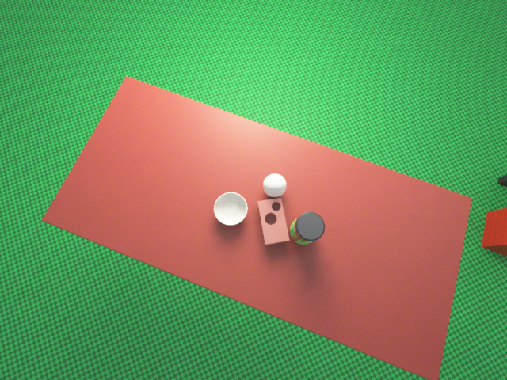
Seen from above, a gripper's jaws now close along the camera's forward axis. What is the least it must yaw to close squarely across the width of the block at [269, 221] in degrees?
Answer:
80
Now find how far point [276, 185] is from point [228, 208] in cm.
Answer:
15.6
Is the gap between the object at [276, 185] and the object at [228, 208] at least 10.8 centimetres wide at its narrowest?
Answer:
No
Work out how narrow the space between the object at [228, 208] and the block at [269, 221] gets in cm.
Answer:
3.1
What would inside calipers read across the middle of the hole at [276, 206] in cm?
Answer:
2.6
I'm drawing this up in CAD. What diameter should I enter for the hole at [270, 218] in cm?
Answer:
3.4
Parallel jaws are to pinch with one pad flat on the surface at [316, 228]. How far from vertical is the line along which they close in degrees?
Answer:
0
